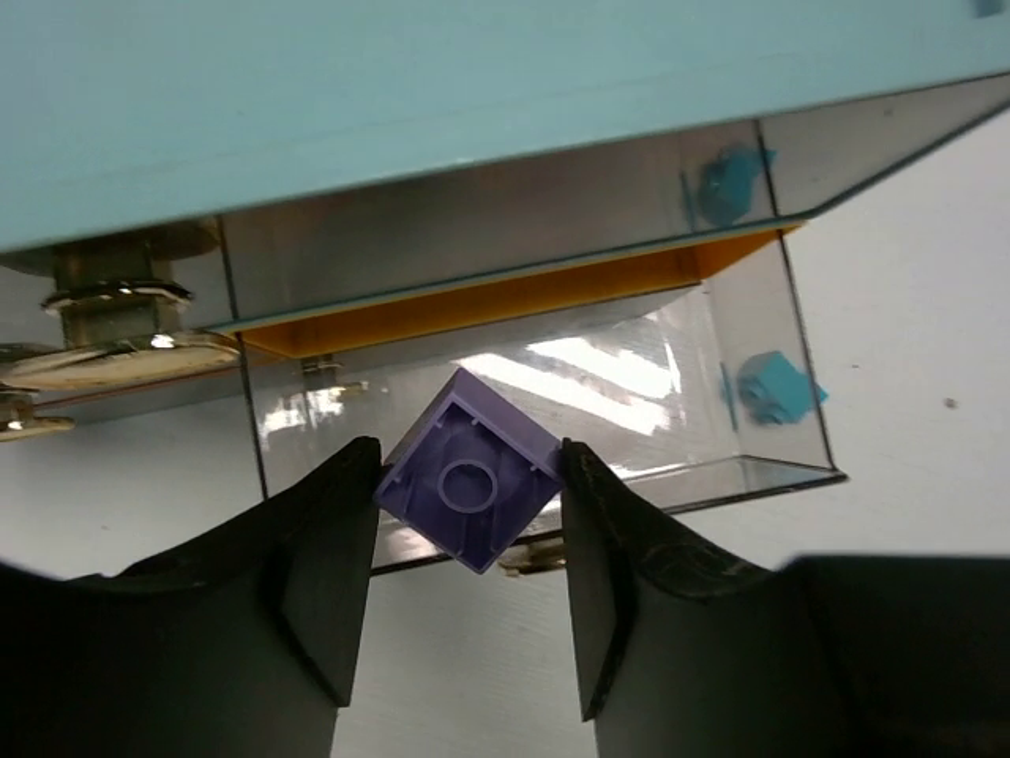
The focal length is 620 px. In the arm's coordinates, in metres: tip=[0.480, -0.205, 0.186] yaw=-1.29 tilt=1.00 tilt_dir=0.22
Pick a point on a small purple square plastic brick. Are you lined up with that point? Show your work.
Small purple square plastic brick: at (471, 487)
Where the gripper would land, going straight down: (470, 454)
Gap right in the image ~ 0.000 m
Gap up in the image ~ -0.007 m
Image right, in the arm's axes = (cos(yaw), sin(yaw)) = (cos(-1.29), sin(-1.29)) = (0.277, -0.961)
Image up, in the arm's axes = (-sin(yaw), cos(yaw)) = (0.961, 0.277)
Move = gap right * image right + gap up * image up = 0.000 * (0.277, -0.961) + (-0.007) * (0.961, 0.277) = (-0.007, -0.002) m
New position = tip + move = (0.480, -0.205) + (-0.007, -0.002) = (0.473, -0.207) m
Length of the move = sqrt((-0.007)**2 + (-0.002)**2) = 0.007 m
Lined up (within 0.02 m)? 0.007 < 0.02, so yes
